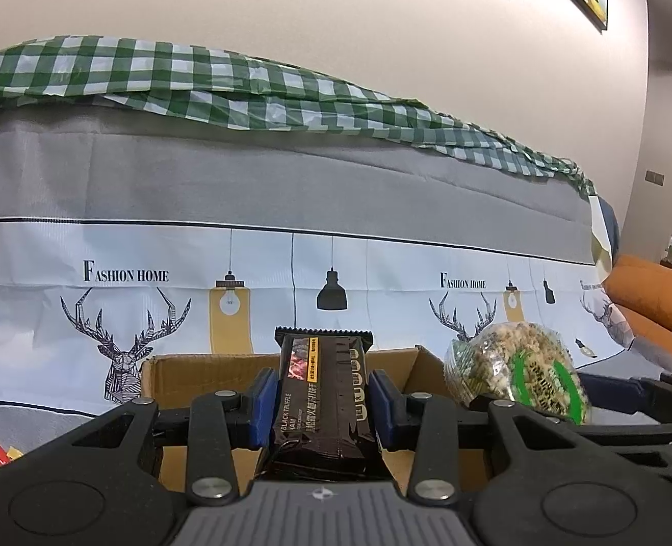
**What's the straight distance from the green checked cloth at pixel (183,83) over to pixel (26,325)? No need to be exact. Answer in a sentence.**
The real-world distance between the green checked cloth at pixel (183,83) and pixel (26,325) is approximately 0.40 metres.

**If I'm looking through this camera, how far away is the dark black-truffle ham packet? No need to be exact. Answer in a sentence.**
Looking through the camera, the dark black-truffle ham packet is about 0.12 metres away.

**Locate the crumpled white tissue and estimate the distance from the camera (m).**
I don't see a crumpled white tissue.

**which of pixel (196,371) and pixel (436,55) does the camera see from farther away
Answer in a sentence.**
Of the pair pixel (196,371) and pixel (436,55), the one farther out is pixel (436,55).

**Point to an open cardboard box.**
(204,371)

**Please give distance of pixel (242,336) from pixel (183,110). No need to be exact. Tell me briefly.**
The 3D distance between pixel (242,336) and pixel (183,110) comes to 0.33 metres.

